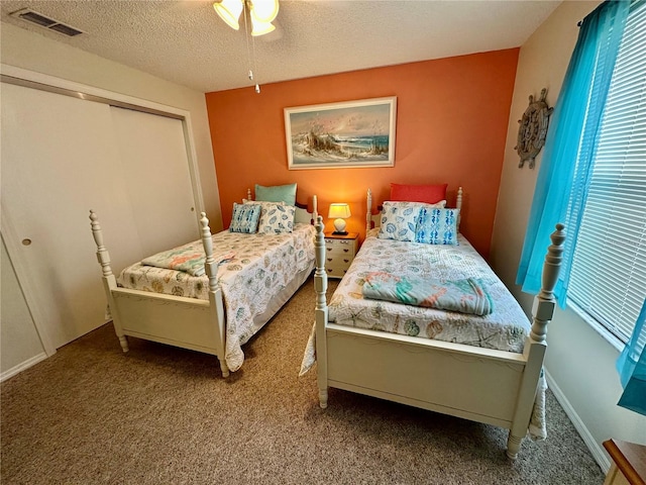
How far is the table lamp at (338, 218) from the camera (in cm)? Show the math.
Endpoints: (339, 202), (339, 234)
Actual span ≈ 37.6 cm
Span in the image = 234 - 202 = 32 px
Focal length ≈ 250 px
Depth = focal length * actual span / span in the image = 250 * 37.6 / 32 = 293.8 cm
